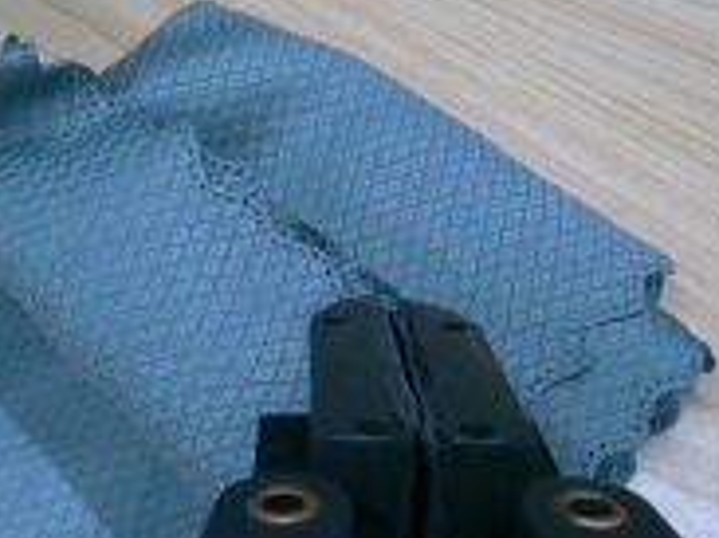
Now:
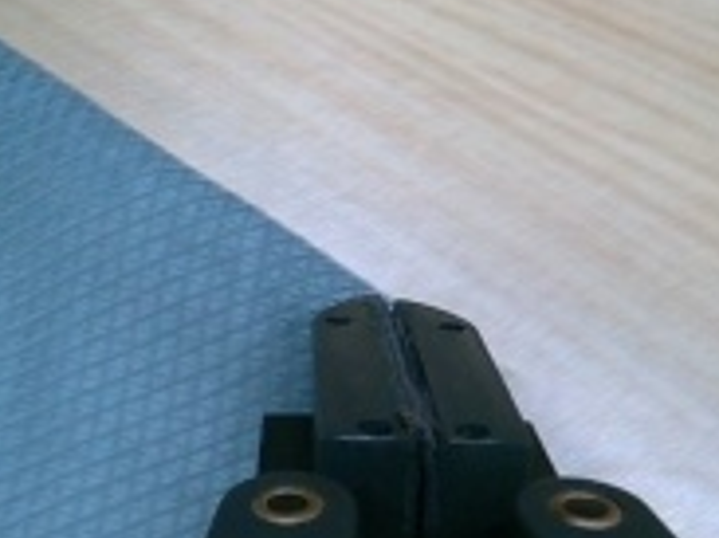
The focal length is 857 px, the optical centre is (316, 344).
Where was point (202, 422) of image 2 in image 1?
hidden
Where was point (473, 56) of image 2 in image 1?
[670, 108]
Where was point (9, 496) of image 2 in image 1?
hidden
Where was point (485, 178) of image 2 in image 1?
[679, 195]
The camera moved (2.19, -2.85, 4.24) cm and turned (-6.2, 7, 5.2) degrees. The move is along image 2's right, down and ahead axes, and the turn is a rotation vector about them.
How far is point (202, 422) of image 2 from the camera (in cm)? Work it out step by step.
Match in image 1: hidden, so can't triangulate
Depth ≈ 9.7 cm
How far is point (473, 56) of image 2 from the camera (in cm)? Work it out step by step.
Match in image 1: (670, 108)
Lens distortion: small
With the camera's turn undone = (670, 108) rotated by (6.2, -7, -5.2) degrees = (537, -10)
Parallax in y = -10 - 56 = -66 px
Pixels from centre = -10 - 344 = -354 px
Depth = (focal length × move down - pixels from centre × move ahead) / parallax = (857 × (-2.85) - (-354) × 4.24) / (-66) = (-2442.45 - (-1500.96)) / (-66) = -941.49 / (-66) = 14.3 cm
